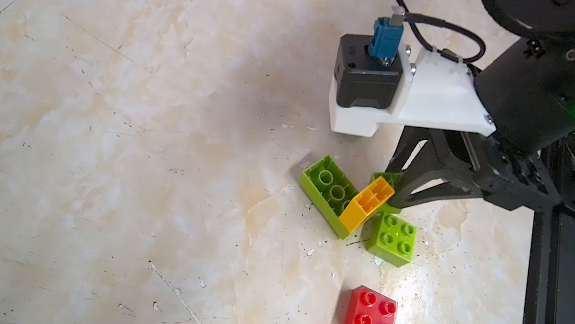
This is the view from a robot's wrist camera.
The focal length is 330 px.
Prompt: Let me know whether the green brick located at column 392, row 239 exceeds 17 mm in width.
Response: Yes.

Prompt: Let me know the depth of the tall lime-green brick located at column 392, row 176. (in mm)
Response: Roughly 271 mm from the viewpoint.

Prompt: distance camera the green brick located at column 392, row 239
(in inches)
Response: 10.9 in or so.

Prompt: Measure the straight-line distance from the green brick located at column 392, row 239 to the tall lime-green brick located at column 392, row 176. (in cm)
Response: approx 4.9 cm

